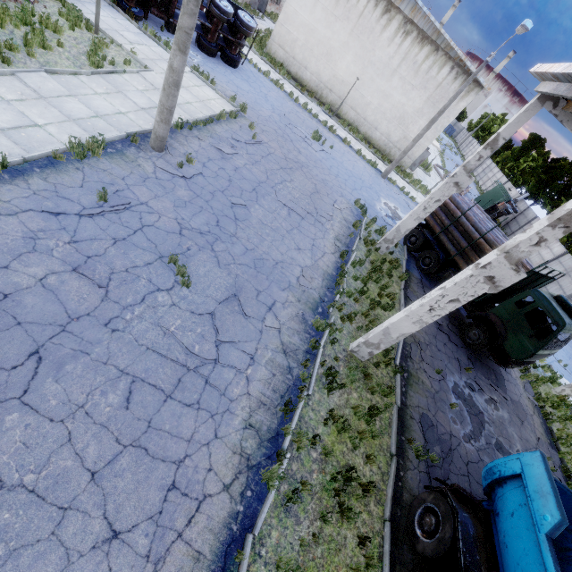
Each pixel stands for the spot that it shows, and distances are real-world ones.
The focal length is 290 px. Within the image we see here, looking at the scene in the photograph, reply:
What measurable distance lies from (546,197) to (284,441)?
162 feet

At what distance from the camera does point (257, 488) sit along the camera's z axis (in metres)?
5.57

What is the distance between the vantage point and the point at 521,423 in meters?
12.1

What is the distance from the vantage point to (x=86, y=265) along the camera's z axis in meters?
6.29

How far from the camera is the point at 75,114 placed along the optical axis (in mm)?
8844

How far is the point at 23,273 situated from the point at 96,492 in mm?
4270

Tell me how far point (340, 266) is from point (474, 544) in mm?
8607

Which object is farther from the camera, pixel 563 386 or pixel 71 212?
pixel 563 386

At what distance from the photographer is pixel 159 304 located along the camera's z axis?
264 inches

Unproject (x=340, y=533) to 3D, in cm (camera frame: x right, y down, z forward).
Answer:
(111, 508, 588)

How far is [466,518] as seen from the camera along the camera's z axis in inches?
233

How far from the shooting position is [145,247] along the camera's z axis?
24.3 feet

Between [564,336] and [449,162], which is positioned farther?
[449,162]

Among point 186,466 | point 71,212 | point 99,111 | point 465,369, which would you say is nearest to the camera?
point 186,466

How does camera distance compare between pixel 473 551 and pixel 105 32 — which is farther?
pixel 105 32

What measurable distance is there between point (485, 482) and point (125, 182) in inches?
459

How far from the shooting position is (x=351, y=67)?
77.8 feet

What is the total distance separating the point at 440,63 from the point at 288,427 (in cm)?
2784

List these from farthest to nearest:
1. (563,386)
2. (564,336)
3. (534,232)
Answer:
1. (564,336)
2. (563,386)
3. (534,232)

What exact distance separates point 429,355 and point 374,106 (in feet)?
74.3

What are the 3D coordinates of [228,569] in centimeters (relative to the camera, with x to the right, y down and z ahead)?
(-94, 463, 467)

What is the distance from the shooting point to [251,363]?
23.2 ft

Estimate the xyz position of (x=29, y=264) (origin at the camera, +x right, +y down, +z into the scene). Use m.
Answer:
(-5.16, -0.44, 5.74)
